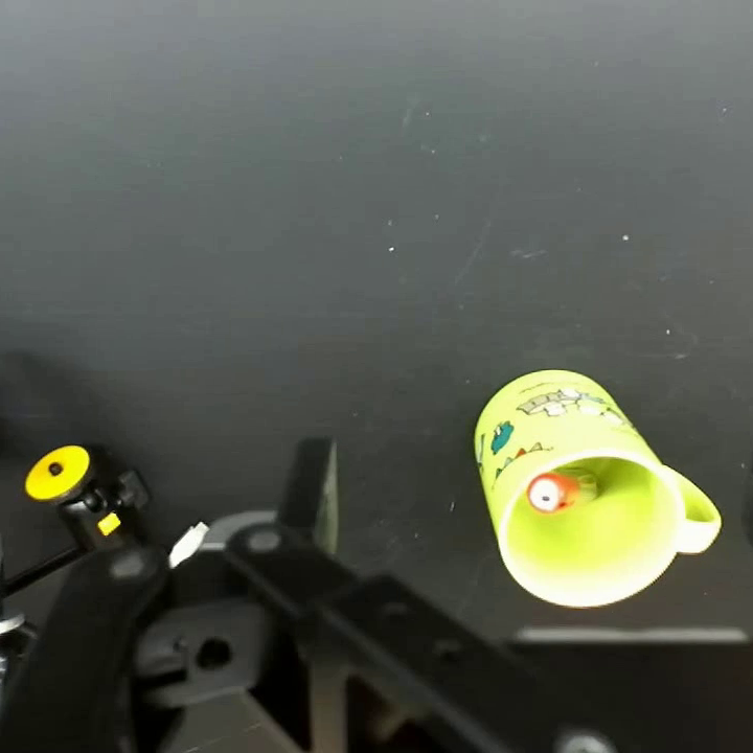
1. How far does the camera sit from the cup?
Around 14.7 inches
2. Width across the cup, please.
Around 4.8 inches
3. What's the depth to the yellow-capped clamp?
Around 15.8 inches
